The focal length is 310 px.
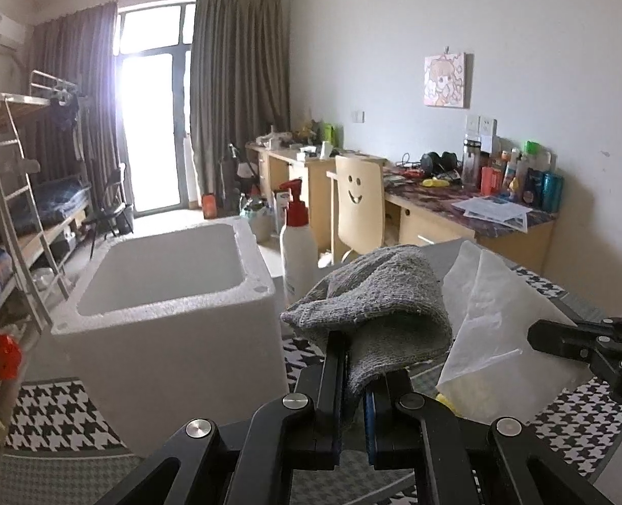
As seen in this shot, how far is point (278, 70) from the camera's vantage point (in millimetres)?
3355

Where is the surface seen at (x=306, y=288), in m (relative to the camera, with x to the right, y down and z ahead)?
(-0.006, 0.044, 0.381)

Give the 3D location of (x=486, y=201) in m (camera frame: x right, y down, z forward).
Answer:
(0.644, -0.194, 1.022)

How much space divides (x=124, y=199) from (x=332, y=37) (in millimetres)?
2822

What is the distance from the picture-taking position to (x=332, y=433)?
0.075 meters

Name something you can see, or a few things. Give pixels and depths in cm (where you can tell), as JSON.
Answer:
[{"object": "foam box", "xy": [165, 291], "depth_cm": 33.0}, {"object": "grey sock", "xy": [380, 306], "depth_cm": 9.4}, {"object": "ladder", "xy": [18, 209]}]

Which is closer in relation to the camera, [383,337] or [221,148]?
[383,337]

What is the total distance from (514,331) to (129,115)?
4.081 meters

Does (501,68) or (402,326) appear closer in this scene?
(402,326)

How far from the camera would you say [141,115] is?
3.119 m

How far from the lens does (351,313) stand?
0.097m

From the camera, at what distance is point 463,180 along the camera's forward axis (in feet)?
3.986

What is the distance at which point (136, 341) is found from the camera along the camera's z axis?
182 mm

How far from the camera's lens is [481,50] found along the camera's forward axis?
1101mm

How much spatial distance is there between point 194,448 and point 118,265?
289 millimetres

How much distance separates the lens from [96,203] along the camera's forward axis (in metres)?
2.943

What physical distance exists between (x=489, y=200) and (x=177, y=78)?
3636mm

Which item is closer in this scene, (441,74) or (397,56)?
(441,74)
